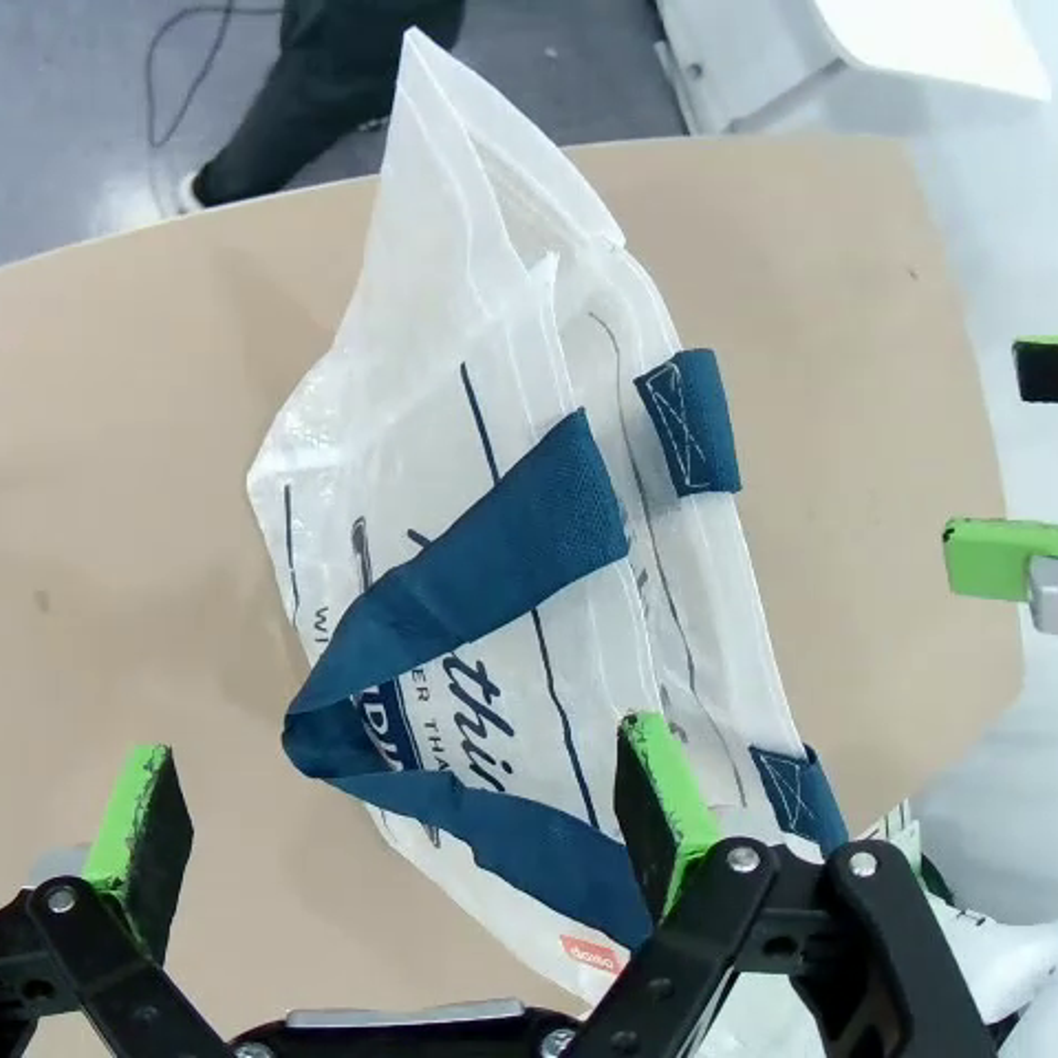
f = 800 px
In a coordinate system for this image where y increases upward, would the navy strap at (796, 783) get a higher y value than the blue strap at (684, 395)? Answer: no
If you scatter-plot the objects' pixel coordinates on matplotlib's default y-up axes without inverting them, which of the navy strap at (796, 783) or the blue strap at (684, 395) is plotted higher? Answer: the navy strap
